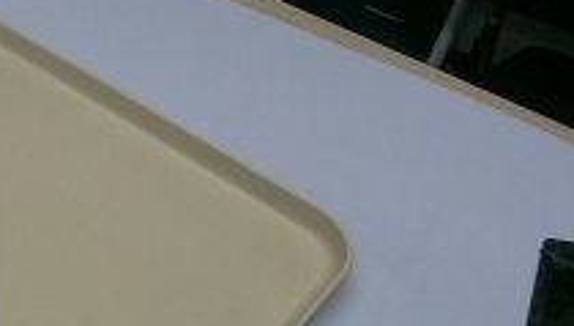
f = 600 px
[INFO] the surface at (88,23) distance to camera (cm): 44.8
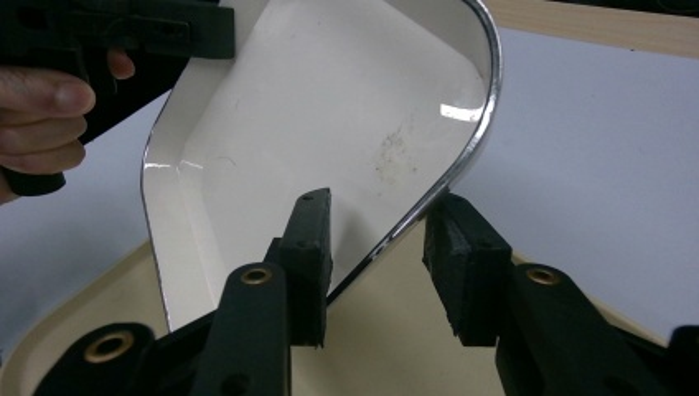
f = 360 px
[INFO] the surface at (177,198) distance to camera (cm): 20.4
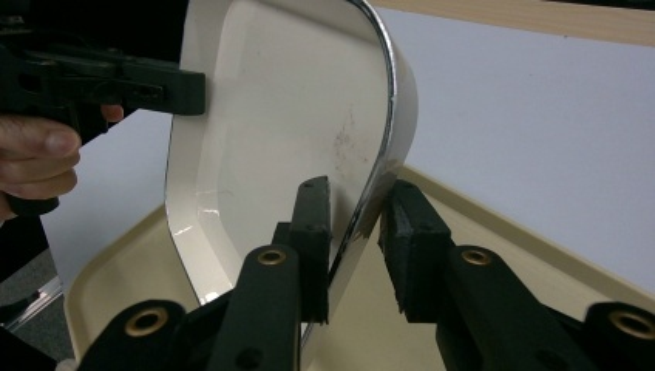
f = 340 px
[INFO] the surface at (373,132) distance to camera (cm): 9.8
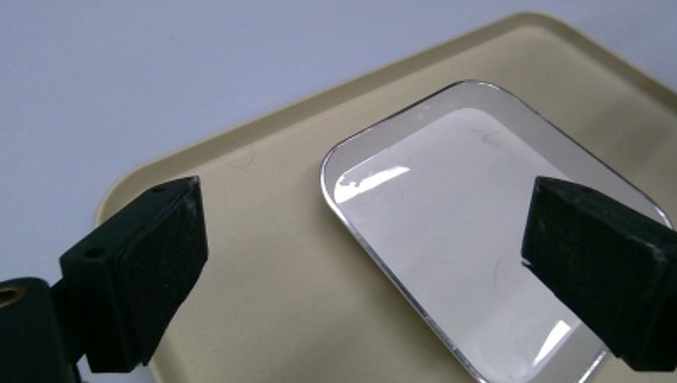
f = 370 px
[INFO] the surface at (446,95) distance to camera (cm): 24.8
